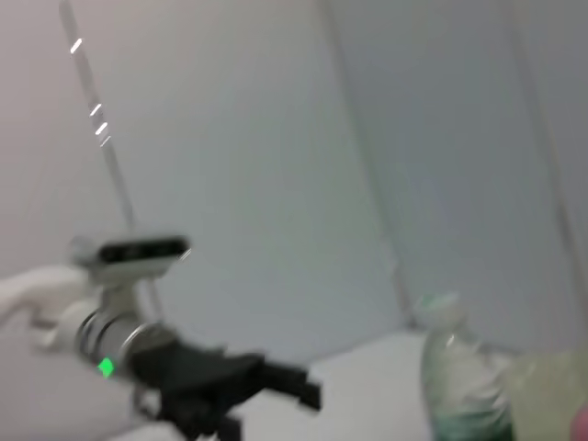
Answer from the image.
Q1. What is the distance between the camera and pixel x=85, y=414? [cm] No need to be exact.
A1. 78 cm

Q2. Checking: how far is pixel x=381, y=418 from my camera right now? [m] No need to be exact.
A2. 0.64 m

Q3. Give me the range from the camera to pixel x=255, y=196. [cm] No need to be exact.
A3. 87 cm

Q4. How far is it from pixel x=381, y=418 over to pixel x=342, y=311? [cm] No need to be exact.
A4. 29 cm

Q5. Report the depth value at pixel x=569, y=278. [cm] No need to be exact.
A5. 61 cm

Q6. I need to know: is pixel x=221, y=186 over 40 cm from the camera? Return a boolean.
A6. true

